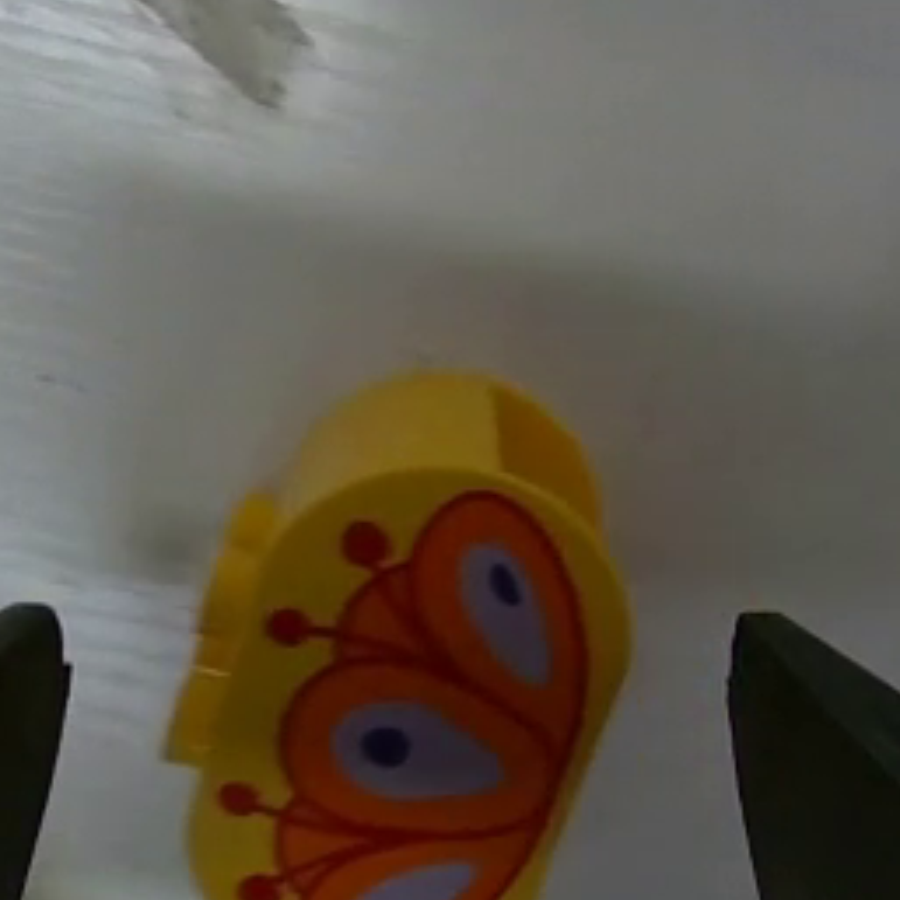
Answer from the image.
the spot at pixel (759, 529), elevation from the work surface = 0.0 cm
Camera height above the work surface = 15.1 cm
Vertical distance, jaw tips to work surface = 1.8 cm
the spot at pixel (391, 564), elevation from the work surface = 3.0 cm
